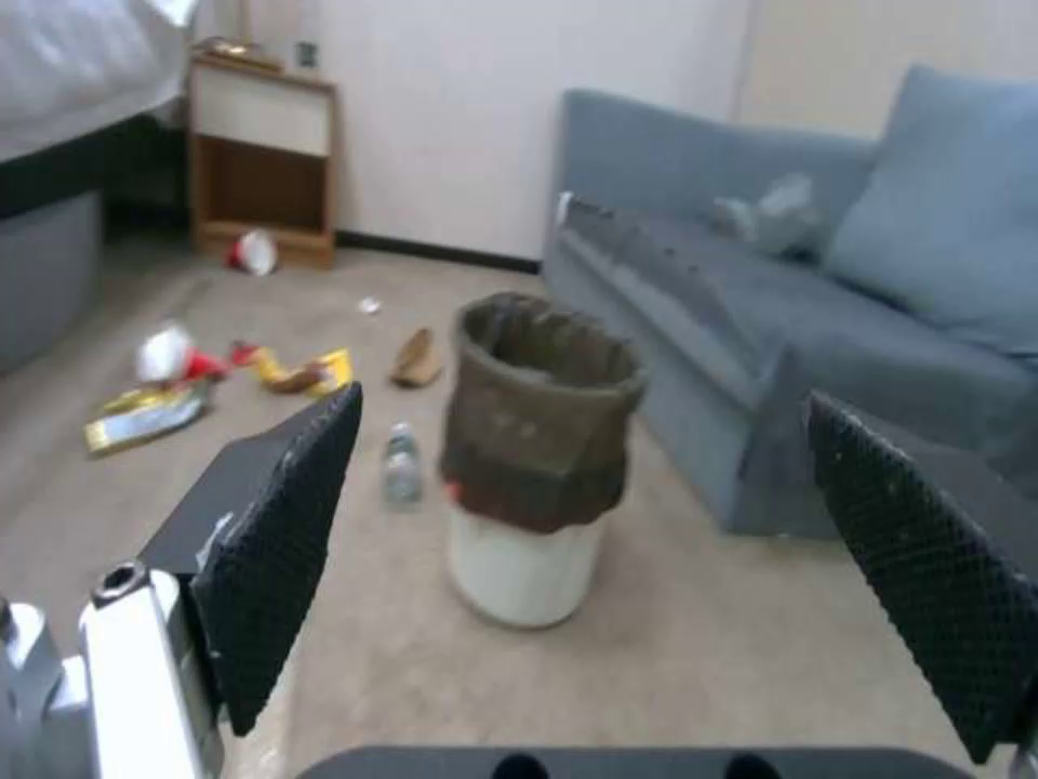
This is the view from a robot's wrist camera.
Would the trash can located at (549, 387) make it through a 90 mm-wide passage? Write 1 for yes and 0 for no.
0
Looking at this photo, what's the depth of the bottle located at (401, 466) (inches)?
31.0 in
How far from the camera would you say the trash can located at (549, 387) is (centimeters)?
52.6 cm
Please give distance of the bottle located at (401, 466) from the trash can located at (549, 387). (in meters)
0.342 m
